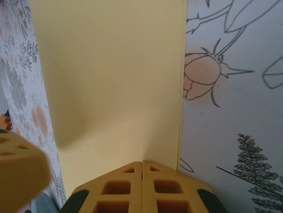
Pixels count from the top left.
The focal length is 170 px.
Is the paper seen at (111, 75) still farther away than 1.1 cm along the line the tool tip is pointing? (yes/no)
Yes
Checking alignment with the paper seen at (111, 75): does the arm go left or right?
Left
